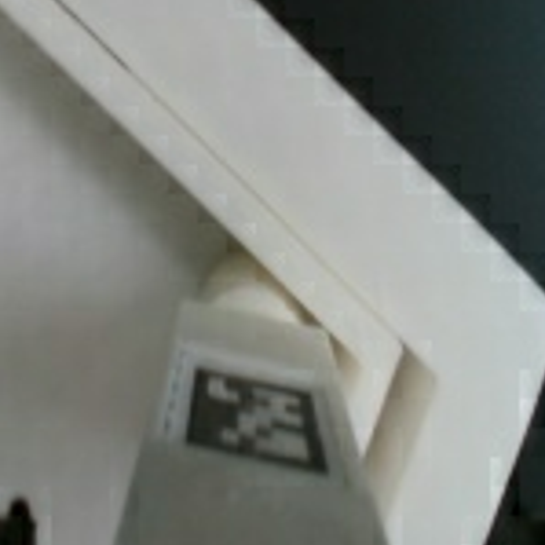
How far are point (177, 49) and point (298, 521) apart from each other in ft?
0.222

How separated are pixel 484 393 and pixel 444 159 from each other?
38 millimetres

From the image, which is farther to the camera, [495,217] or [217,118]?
[495,217]

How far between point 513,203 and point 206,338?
0.283ft

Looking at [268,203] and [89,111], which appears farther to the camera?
[89,111]

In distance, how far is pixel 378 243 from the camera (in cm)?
12.2

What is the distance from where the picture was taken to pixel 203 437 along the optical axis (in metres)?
0.079

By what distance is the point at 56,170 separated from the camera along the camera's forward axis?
5.67 inches

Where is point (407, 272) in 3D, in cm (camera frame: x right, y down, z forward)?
(2.8, 0.0, 12.3)

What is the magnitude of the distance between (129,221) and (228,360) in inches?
2.17

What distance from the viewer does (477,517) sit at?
129 mm

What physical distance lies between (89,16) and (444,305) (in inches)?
3.19

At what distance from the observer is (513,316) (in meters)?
0.125

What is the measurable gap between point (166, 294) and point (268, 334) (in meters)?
0.043

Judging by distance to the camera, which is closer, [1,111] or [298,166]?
[298,166]

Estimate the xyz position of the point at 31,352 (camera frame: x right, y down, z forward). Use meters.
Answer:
(-0.064, 0.012, 0.149)

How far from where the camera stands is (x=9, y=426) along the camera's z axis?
0.495 feet

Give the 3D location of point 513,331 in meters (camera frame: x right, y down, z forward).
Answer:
(0.050, 0.007, 0.126)

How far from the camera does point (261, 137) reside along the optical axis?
11.9cm

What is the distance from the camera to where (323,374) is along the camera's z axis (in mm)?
103

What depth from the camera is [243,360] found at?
0.103m
